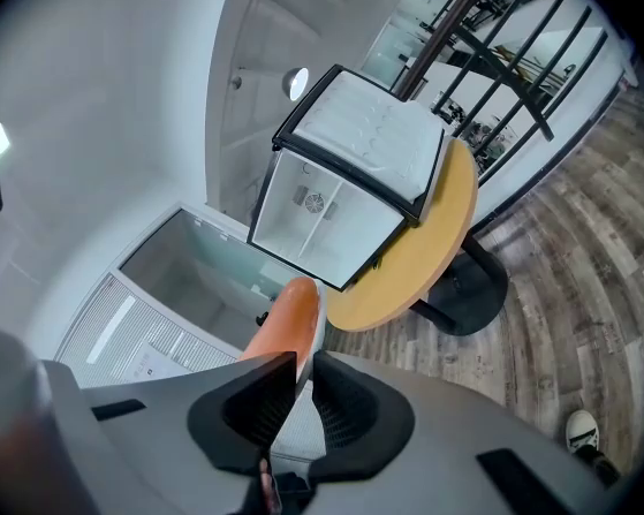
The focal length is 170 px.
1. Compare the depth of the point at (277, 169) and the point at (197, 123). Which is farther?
The point at (197, 123).
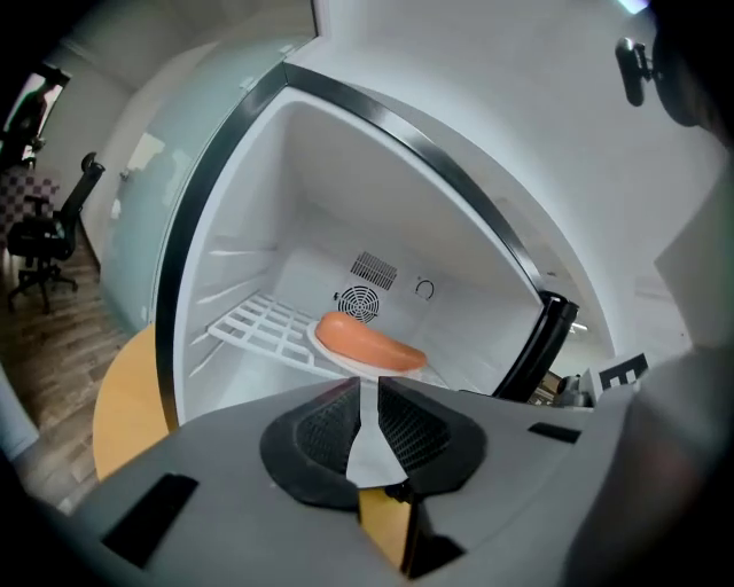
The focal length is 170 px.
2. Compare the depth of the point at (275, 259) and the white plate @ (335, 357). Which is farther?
The point at (275, 259).
